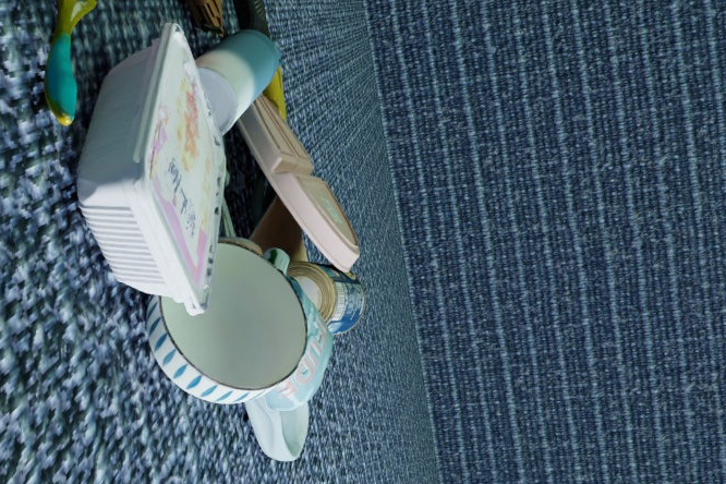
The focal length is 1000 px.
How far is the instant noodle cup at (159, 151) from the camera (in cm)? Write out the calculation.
Opposite edges: (168, 24), (141, 292)
Real span parallel to the image plane: about 18.3 cm
Span in pixels = sqrt((168 - 141)^2 + (292 - 24)^2) = 269 px
Depth = focal length * real span / span in pixels = 1000 * 18.3 / 269 = 68.0 cm
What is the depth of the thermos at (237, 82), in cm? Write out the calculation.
Opposite edges: (275, 43), (211, 113)
Real span parallel to the image plane: about 8.7 cm
Span in pixels = sqrt((275 - 211)^2 + (113 - 43)^2) = 95 px
Depth = focal length * real span / span in pixels = 1000 * 8.7 / 95 = 91.6 cm
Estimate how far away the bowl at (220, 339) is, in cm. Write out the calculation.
Opposite edges: (172, 380), (287, 279)
Real span parallel to the image plane: about 11.0 cm
Span in pixels = sqrt((287 - 172)^2 + (380 - 279)^2) = 153 px
Depth = focal length * real span / span in pixels = 1000 * 11.0 / 153 = 71.9 cm
